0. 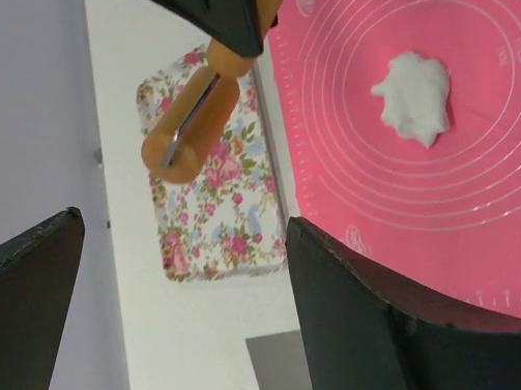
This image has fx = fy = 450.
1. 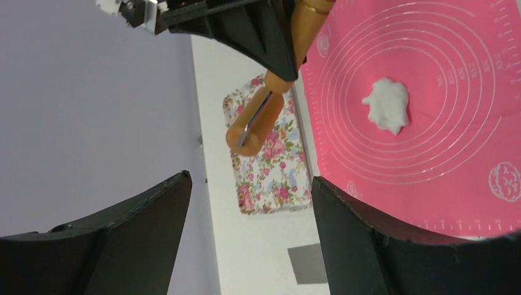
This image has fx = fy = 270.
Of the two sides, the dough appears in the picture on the right.
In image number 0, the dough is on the right.
